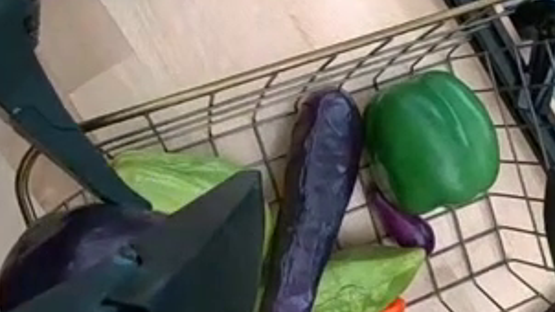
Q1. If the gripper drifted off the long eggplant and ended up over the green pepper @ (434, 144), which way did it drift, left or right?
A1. right

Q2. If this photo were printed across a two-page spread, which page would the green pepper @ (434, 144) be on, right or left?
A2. right

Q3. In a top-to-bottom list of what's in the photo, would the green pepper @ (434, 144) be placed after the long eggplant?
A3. no

